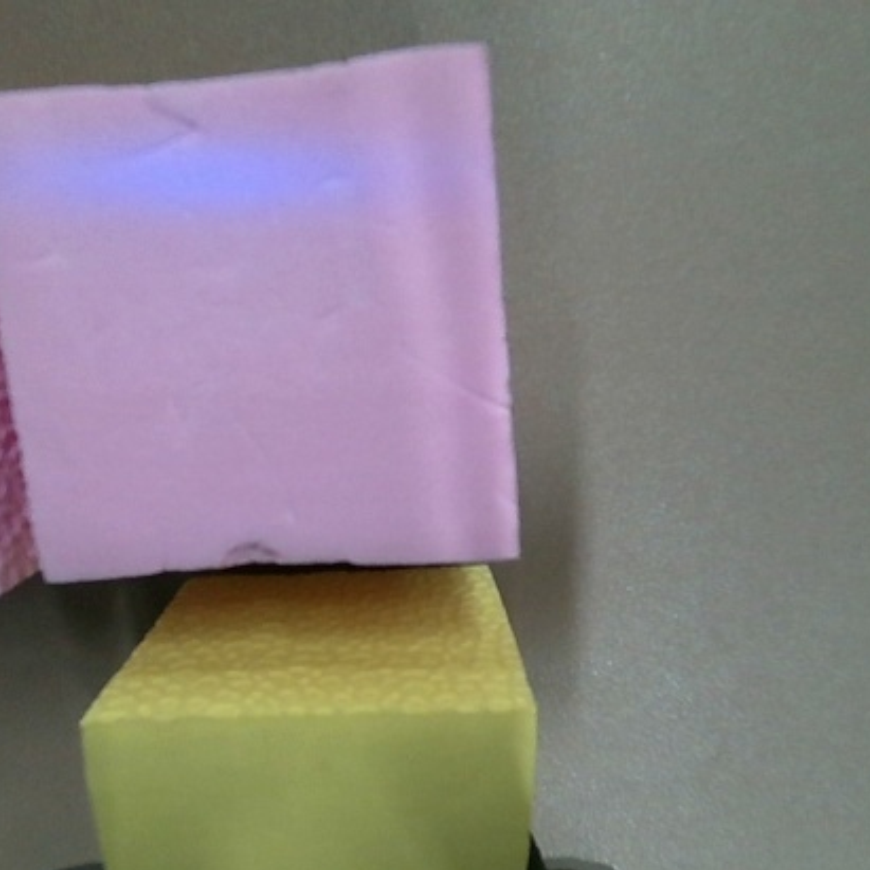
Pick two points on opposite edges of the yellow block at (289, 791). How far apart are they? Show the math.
Real size ≈ 5.6 cm
Opposite edges: (92, 791), (530, 791)
Size in the image = 530 − 92 = 438 px
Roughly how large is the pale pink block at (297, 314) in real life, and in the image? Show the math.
Real size ≈ 5.9 cm
Opposite edges: (5, 335), (499, 301)
Size in the image = √((499 − 5)² + (335 − 301)²) = 495 px
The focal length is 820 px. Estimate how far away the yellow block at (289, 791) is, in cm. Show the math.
Depth = focal length × real size / size in the image = 820 × 5.6 / 438 = 10.5 cm
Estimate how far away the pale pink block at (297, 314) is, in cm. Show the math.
Depth = focal length × real size / size in the image = 820 × 5.9 / 495 = 9.8 cm
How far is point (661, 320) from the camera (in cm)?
15.2
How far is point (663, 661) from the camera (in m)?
0.166
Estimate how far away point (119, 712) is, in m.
0.104
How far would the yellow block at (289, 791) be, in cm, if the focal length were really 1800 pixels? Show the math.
Depth = focal length × real size / size in the image = 1800 × 5.6 / 438 = 23.0 cm
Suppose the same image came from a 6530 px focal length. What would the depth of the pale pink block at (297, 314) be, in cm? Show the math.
Depth = focal length × real size / size in the image = 6530 × 5.9 / 495 = 77.8 cm
